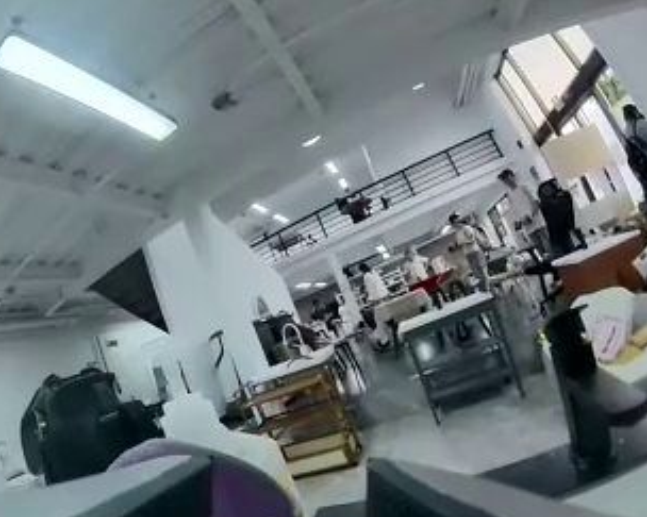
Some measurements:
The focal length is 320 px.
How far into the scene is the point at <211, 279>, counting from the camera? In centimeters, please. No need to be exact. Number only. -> 307
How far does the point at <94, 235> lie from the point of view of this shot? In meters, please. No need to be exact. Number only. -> 3.32
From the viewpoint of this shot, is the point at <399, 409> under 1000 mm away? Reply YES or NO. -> NO
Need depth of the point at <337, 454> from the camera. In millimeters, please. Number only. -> 2049
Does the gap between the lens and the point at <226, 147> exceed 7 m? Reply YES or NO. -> NO
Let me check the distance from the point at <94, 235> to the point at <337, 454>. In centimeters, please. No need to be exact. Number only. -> 359
